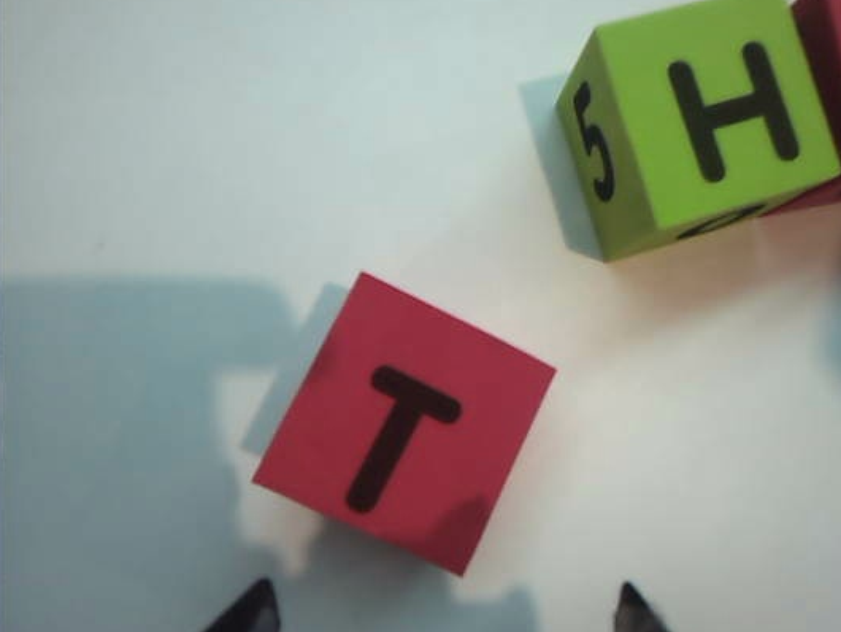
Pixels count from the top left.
Need depth of the red block at [400, 434] from the camera.
A. 19 in B. 6 in C. 11 in D. 4 in
B. 6 in

The red block at [400, 434] — how wide is it in reality?
A. 3 in B. 2 in
B. 2 in

